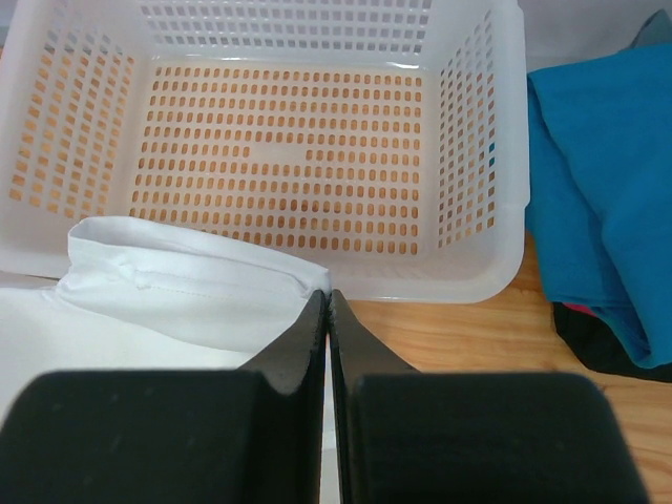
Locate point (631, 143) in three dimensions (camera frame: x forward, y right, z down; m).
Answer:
(0.255, 0.190, -0.068)

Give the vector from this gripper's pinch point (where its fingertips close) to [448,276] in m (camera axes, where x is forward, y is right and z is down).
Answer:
(0.106, 0.075, -0.004)

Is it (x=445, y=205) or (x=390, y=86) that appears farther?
(x=390, y=86)

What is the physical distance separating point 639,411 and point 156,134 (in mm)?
467

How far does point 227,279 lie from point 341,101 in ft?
0.82

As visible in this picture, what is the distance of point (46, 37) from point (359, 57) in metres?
0.25

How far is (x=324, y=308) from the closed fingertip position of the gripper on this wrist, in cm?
1.5

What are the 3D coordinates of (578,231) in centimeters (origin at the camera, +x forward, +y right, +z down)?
(25.8, 15.8, -1.2)

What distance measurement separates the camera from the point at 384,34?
0.35 metres

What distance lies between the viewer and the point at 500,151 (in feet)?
0.84

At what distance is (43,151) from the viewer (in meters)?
0.29

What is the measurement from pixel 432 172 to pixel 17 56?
319 millimetres

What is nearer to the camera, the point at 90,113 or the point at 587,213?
the point at 587,213

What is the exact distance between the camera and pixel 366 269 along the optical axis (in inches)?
12.36

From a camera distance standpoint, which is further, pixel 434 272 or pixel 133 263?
pixel 434 272

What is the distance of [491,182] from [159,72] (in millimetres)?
321

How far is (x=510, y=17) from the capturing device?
0.27m

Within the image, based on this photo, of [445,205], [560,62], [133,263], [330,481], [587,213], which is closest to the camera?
[133,263]

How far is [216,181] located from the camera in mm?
358

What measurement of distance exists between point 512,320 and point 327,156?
0.685 feet

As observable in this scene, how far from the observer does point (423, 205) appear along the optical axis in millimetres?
347

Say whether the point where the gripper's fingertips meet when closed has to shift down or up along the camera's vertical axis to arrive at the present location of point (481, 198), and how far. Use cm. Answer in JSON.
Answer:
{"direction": "up", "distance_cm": 5.5}

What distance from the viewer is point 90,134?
329mm

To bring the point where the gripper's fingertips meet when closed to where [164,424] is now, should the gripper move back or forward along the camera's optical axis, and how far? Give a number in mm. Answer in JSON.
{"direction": "back", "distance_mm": 118}

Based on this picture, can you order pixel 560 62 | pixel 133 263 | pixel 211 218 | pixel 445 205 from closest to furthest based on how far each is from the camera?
pixel 133 263 → pixel 445 205 → pixel 211 218 → pixel 560 62

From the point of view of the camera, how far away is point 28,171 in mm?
281

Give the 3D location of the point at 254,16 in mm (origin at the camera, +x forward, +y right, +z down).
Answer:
(345, -66, -200)
